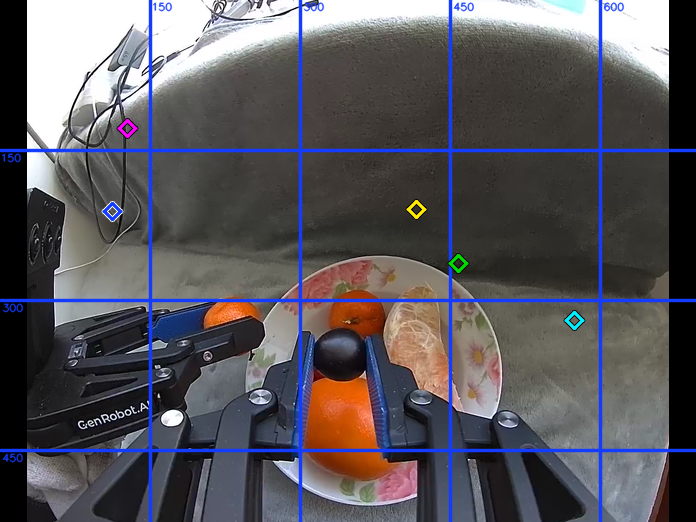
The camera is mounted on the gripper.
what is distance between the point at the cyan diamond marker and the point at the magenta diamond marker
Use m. Approx. 0.437 m
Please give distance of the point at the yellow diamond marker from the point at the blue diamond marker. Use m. Approx. 0.463 m
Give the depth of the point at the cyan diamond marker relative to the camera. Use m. Approx. 0.184 m
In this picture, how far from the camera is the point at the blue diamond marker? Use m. Approx. 0.355 m
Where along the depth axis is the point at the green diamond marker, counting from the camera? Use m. Approx. 0.233 m
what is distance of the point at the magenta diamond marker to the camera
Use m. Approx. 0.196 m
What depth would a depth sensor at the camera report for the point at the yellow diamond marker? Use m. Approx. 0.210 m
